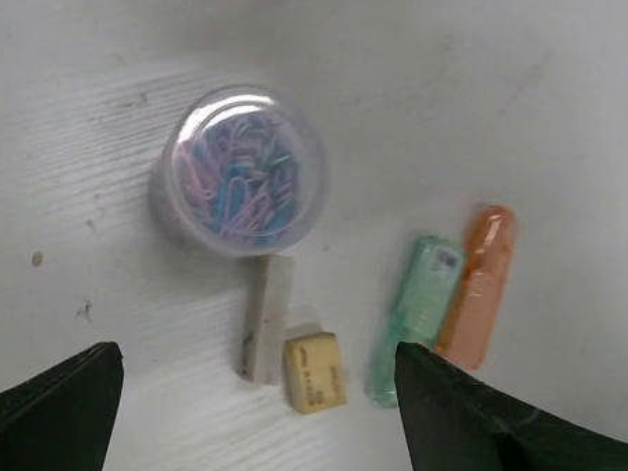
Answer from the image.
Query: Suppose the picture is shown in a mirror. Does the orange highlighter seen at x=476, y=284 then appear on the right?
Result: No.
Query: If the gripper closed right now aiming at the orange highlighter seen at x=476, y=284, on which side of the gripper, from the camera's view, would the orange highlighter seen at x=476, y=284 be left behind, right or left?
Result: Right.
